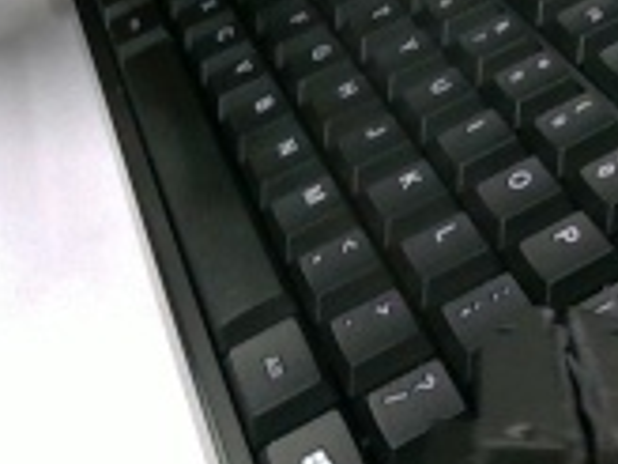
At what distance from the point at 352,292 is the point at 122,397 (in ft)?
0.189

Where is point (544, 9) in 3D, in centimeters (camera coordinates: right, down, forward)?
(5.7, -5.4, 19.8)

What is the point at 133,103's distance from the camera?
0.235 metres

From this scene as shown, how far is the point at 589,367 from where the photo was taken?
8.5cm

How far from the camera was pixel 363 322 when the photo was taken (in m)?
0.153

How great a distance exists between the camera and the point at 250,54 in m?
0.228

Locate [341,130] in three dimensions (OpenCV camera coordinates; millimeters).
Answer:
(8, -23, 193)

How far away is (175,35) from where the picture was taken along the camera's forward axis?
0.255m

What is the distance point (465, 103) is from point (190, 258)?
6.9cm

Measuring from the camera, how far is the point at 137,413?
0.178 meters

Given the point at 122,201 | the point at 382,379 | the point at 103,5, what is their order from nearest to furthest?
the point at 382,379, the point at 122,201, the point at 103,5

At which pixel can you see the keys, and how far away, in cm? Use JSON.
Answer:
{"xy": [469, 145], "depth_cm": 17.4}

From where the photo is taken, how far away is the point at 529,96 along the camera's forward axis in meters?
0.178

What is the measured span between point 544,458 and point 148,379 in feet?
0.413

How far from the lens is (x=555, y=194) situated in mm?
157

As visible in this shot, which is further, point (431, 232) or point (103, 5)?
point (103, 5)

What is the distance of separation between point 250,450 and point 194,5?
0.150 metres

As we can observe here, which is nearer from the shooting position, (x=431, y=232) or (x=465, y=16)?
(x=431, y=232)
